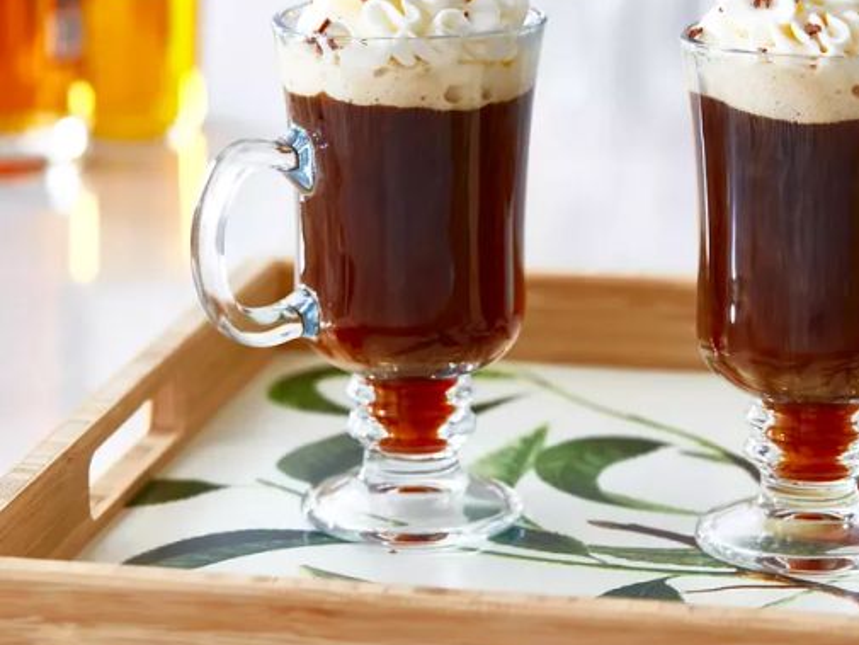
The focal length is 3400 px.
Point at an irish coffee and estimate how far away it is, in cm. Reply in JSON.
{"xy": [830, 222], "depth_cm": 94.8}
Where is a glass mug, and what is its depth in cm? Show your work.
Position in the image: (397, 261)
Edge pixels: (392, 41), (402, 542)
Apparent size = √((402 - 392)² + (542 - 41)²) = 501 px
True size ≈ 14.4 cm
Distance = focal length × true size / apparent size = 3400 × 14.4 / 501 = 97.7 cm
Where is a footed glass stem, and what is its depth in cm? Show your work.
Position in the image: (808, 497)
Edge pixels: (808, 404), (810, 577)
Apparent size = √((810 - 808)² + (577 - 404)²) = 173 px
True size ≈ 5.0 cm
Distance = focal length × true size / apparent size = 3400 × 5.0 / 173 = 98.3 cm
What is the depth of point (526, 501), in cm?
101.2
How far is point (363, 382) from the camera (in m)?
1.006
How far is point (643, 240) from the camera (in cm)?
133.6
